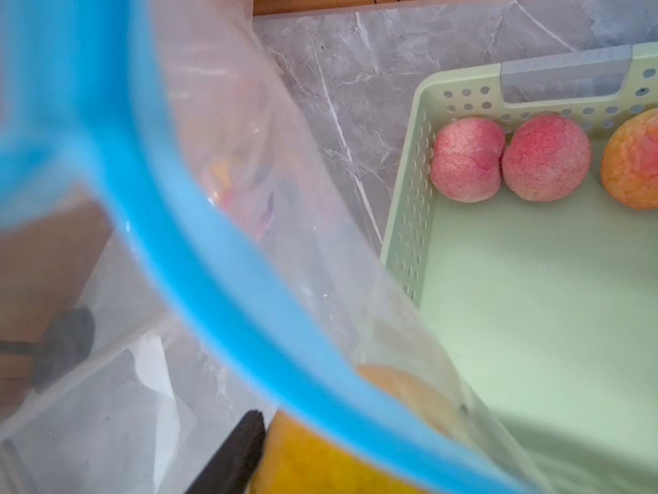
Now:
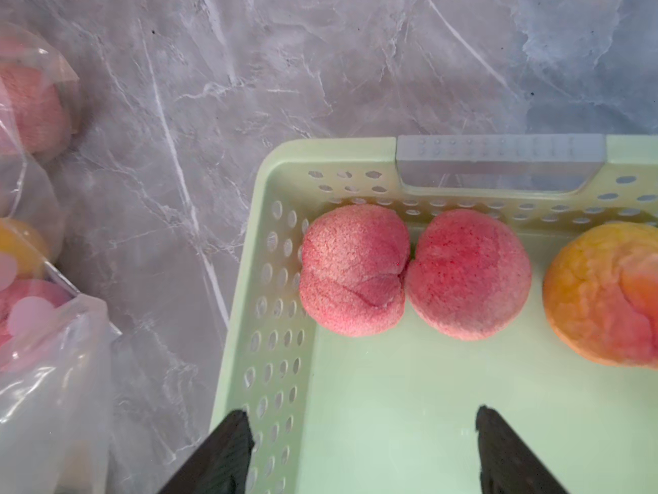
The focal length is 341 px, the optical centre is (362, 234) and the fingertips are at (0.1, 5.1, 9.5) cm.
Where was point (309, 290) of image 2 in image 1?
[440, 163]
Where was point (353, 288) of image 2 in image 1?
[470, 155]
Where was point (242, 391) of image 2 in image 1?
[400, 225]
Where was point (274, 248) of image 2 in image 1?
[421, 137]
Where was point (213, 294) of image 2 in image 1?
[362, 199]
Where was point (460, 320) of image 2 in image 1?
[539, 169]
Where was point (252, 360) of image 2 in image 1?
[404, 209]
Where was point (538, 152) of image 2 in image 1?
[590, 59]
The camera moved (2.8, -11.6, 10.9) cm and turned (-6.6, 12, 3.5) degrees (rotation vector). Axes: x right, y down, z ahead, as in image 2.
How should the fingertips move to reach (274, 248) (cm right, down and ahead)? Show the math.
Same point in image 1: (421, 137)
Lens distortion: small, but non-square pixels can throw off triangulation
Depth ≈ 16.8 cm
Right of the camera = (x − centre x) × depth / focal length = (274 − 362) × 16.8 / 341 = -4.3 cm
Down from the camera = (y − centre y) × depth / focal length = (248 − 234) × 16.8 / 341 = 0.7 cm
Offset = (right, down, depth) − fingertips = (-4.3, 0.7, 16.8) − (0.1, 5.1, 9.5) = (-4.4, -4.4, 7.3) cm
Between the fingers? no
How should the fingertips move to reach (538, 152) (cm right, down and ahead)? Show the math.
Same point in image 1: (590, 59)
Lens distortion: small, but non-square pixels can throw off triangulation
Depth ≈ 13.4 cm
Right of the camera ≈ 7.0 cm
Down from the camera ≈ -3.0 cm
Offset = (right, down, depth) − fingertips = (7.0, -3.0, 13.4) − (0.1, 5.1, 9.5) = (6.9, -8.1, 3.9) cm
Between the fingers? no
